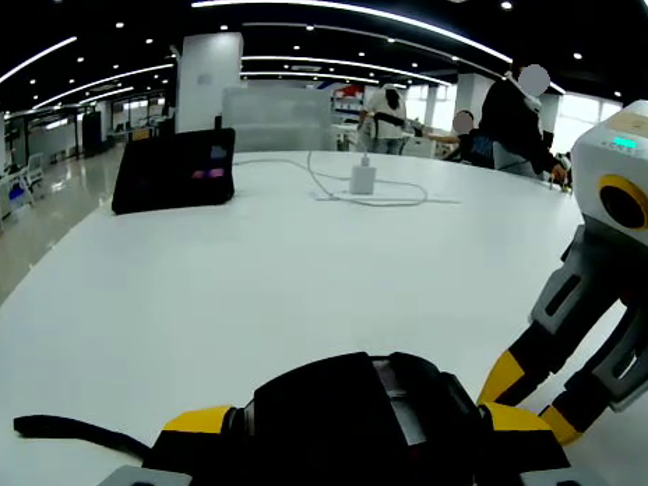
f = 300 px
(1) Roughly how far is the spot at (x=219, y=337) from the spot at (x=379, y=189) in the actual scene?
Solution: It comes to 49.4 cm.
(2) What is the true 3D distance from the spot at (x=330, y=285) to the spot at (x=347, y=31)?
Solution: ~537.6 cm
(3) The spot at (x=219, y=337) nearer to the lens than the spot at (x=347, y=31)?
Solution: yep
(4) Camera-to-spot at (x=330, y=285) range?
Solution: It's 27.7 cm away.
